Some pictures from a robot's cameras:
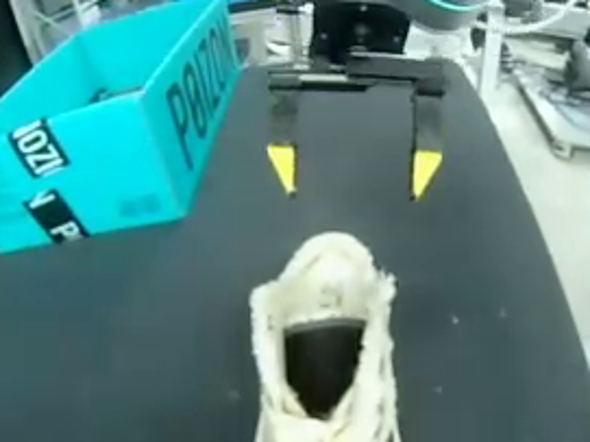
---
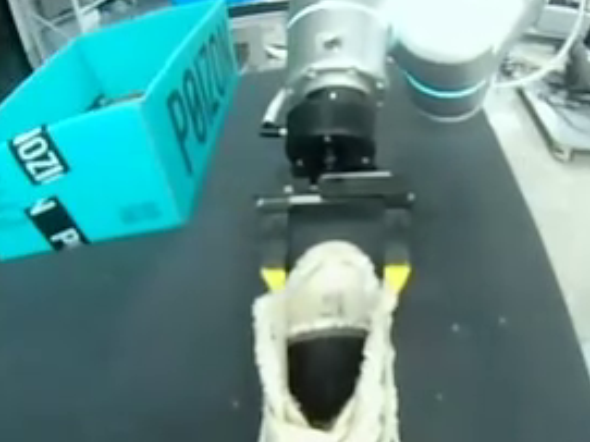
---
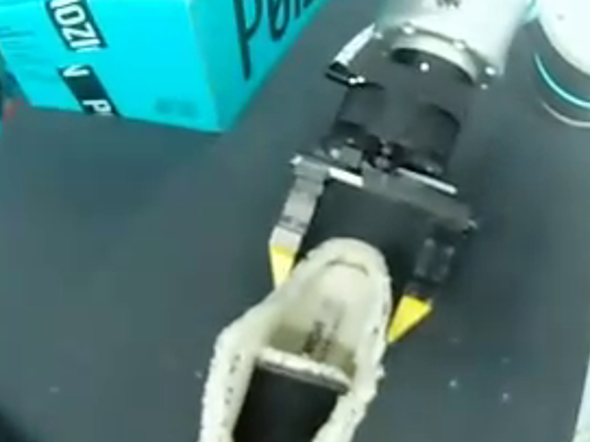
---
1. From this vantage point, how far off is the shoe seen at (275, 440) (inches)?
9.1
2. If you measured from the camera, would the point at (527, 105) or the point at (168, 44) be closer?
point at (168, 44)
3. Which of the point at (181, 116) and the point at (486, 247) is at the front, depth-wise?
point at (486, 247)
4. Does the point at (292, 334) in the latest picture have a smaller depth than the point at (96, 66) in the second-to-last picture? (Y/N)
Y.
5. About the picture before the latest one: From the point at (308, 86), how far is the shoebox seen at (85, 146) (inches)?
8.6
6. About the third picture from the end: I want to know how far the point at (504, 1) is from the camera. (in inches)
47.1
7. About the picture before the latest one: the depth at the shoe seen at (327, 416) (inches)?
9.7
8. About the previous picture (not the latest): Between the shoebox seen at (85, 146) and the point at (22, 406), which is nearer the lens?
point at (22, 406)
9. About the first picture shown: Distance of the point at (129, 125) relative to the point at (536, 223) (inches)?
16.3
